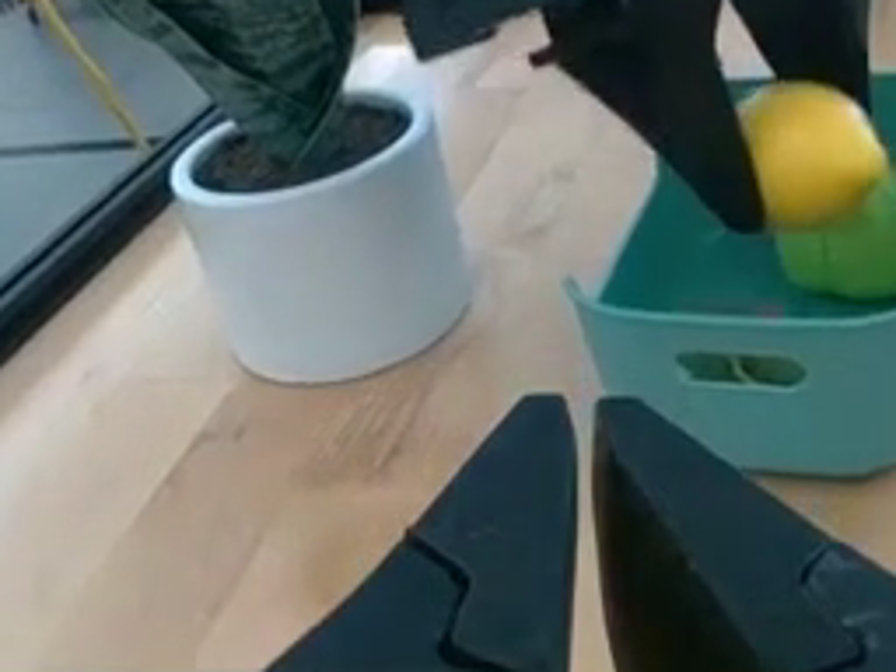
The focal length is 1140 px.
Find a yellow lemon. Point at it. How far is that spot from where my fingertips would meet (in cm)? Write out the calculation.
Where the fingertips would meet: pixel (590, 456), depth ≈ 11.0 cm
Yellow lemon: pixel (813, 145), depth ≈ 31.1 cm
Ahead = object depth - fingertip depth = 31.1 - 11.0 = 20.1 cm
Right of the fingertips ≈ 8.0 cm
Down from the fingertips ≈ -5.0 cm
Distance = √(ahead² + right² + down²) = √(20.1² + 8.0² + (-5.0)²) = 22.2 cm
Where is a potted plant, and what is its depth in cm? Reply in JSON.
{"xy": [309, 180], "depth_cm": 39.2}
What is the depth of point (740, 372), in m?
0.301
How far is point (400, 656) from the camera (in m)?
0.060
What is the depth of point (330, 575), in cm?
31.8
